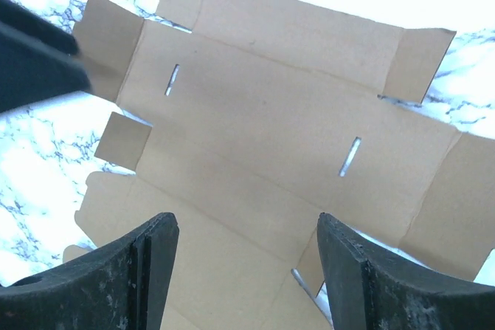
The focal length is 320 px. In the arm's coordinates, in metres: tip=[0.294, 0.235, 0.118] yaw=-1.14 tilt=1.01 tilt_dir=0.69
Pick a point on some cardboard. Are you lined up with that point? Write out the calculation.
Cardboard: at (262, 116)
Where the gripper would land if lowered vertically: (304, 213)
Offset right in the image ≈ -0.031 m
Offset up in the image ≈ 0.078 m
Image right, in the arm's axes = (cos(yaw), sin(yaw)) = (cos(-1.14), sin(-1.14)) = (0.418, -0.909)
Image up, in the arm's axes = (-sin(yaw), cos(yaw)) = (0.909, 0.418)
Move = offset right * image right + offset up * image up = -0.031 * (0.418, -0.909) + 0.078 * (0.909, 0.418) = (0.058, 0.061) m
Goal = tip + move = (0.294, 0.235) + (0.058, 0.061) = (0.352, 0.296) m
Length of the move = sqrt(0.058^2 + 0.061^2) = 0.084 m
Lined up (within 0.02 m)? 0.084 >= 0.02, so no
